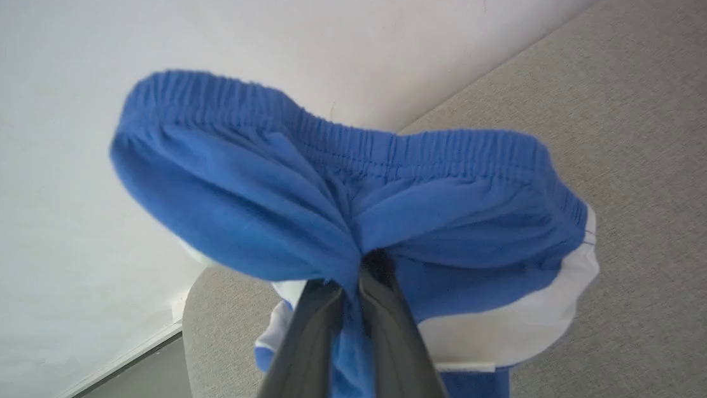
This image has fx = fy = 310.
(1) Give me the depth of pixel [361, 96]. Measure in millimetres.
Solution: About 417 mm
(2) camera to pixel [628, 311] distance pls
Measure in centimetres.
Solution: About 21.4 cm
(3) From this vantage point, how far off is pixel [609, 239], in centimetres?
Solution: About 23.4 cm
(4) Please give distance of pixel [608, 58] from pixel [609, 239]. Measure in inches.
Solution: About 7.5 in
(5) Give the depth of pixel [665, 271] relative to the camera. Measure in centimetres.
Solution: About 21.2 cm
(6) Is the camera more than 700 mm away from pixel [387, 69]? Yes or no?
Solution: No
